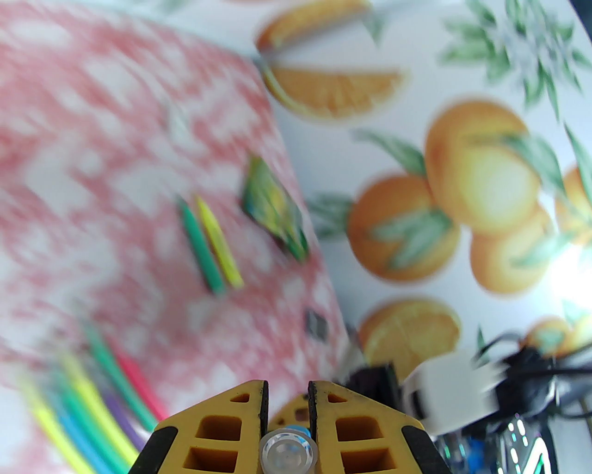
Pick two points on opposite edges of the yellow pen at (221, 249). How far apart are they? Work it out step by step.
Actual size ~ 12.4 cm
Edge pixels: (197, 196), (238, 287)
Size in the image = sqrt((238 - 197)**2 + (287 - 196)**2) = 100 px
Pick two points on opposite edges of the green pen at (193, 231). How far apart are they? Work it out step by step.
Actual size ~ 12.3 cm
Edge pixels: (179, 197), (220, 294)
Size in the image = sqrt((220 - 179)**2 + (294 - 197)**2) = 105 px
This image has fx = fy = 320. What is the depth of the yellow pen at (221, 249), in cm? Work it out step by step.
Depth = focal length * actual size / size in the image = 320 * 12.4 / 100 = 39.7 cm
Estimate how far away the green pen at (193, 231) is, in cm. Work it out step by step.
Depth = focal length * actual size / size in the image = 320 * 12.3 / 105 = 37.5 cm
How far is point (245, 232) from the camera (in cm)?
45.6
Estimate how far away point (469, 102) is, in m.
0.546
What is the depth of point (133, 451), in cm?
19.0
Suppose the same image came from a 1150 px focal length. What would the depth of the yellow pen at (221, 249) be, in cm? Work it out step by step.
Depth = focal length * actual size / size in the image = 1150 * 12.4 / 100 = 142.6 cm
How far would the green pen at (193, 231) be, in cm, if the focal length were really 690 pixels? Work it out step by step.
Depth = focal length * actual size / size in the image = 690 * 12.3 / 105 = 80.8 cm
